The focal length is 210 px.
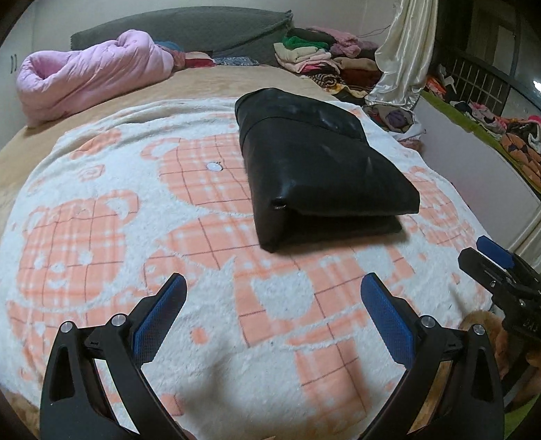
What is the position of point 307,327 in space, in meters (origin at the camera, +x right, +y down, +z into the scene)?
(0.035, 0.101, 0.181)

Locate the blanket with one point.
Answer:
(98,190)

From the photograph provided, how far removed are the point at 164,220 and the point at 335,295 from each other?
0.218m

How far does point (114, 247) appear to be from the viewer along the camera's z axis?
0.663 feet

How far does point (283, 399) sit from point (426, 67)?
221.9 cm

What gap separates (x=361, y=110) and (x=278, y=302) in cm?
80.1

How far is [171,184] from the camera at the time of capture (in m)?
0.293

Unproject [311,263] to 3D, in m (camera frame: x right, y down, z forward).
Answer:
(0.046, 0.048, 0.231)

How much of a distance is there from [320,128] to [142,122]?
17.32 inches

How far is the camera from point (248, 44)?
145.7 cm

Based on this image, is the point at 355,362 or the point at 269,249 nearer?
the point at 355,362

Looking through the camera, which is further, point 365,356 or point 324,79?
point 324,79

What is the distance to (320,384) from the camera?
144 millimetres

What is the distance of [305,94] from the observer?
2.748 ft

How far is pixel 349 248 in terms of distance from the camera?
0.252 m

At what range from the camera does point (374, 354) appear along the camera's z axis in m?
0.165

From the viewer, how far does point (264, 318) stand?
0.181 m

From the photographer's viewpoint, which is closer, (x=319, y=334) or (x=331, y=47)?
(x=319, y=334)
